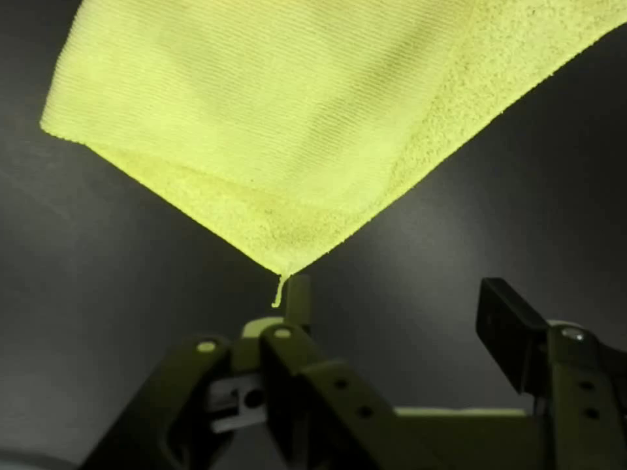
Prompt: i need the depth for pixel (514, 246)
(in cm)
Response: approx. 28.5 cm

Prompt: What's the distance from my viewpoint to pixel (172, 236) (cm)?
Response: approx. 26.3 cm

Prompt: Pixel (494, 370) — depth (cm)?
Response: approx. 34.4 cm

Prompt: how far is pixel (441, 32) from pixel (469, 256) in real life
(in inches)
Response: approx. 5.4 in

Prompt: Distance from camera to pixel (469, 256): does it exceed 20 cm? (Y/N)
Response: Y

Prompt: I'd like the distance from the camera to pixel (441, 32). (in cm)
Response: approx. 19.9 cm

